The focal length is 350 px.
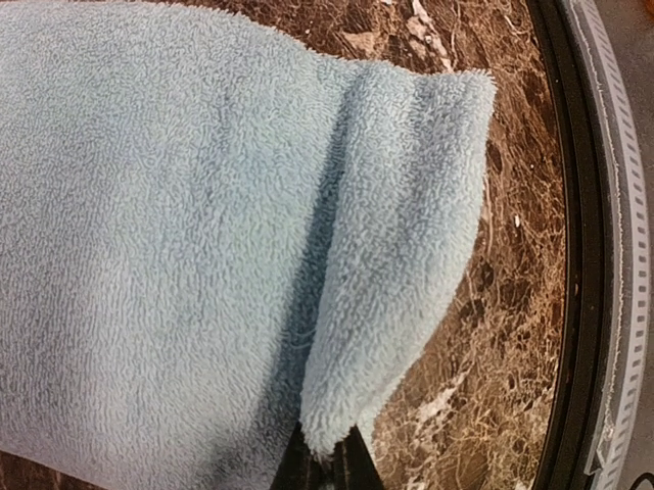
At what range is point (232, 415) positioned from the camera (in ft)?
0.301

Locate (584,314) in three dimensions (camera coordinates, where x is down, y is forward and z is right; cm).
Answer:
(3.9, 15.7, 15.1)

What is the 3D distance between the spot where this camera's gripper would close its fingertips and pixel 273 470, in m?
0.023

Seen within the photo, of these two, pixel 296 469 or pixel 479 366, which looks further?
pixel 479 366

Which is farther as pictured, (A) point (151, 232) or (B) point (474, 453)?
(B) point (474, 453)

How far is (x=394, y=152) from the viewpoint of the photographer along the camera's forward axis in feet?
0.320

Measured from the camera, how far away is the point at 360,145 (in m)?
0.102

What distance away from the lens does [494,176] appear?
0.144m

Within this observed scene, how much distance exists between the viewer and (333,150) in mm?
107

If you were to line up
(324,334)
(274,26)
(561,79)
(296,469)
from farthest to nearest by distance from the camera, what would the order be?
(561,79)
(274,26)
(324,334)
(296,469)

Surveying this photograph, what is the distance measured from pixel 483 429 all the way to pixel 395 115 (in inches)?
5.38

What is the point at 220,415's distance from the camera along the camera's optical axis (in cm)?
9.1

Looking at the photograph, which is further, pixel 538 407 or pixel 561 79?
pixel 561 79

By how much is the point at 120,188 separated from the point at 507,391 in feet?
0.570

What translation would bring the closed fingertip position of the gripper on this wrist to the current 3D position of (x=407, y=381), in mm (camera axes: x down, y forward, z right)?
(-3, 31, 31)

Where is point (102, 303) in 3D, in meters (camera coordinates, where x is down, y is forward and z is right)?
(0.016, 0.084, -0.060)

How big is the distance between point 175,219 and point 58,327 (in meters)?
0.047

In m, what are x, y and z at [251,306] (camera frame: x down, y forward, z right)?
(0.017, 0.097, -0.019)

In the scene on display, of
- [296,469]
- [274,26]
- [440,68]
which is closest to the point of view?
[296,469]

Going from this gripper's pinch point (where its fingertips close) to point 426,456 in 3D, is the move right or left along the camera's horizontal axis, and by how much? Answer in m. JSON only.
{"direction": "right", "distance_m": 0.043}

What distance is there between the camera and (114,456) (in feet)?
0.260

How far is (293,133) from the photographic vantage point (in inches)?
4.15

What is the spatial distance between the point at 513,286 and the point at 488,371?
1.56 inches

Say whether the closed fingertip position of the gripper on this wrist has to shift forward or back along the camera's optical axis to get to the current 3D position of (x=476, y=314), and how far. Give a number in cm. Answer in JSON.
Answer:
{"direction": "forward", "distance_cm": 4.2}

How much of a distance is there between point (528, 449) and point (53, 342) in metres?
0.212

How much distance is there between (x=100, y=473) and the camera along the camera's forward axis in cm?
7.8

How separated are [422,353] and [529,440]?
0.305 feet
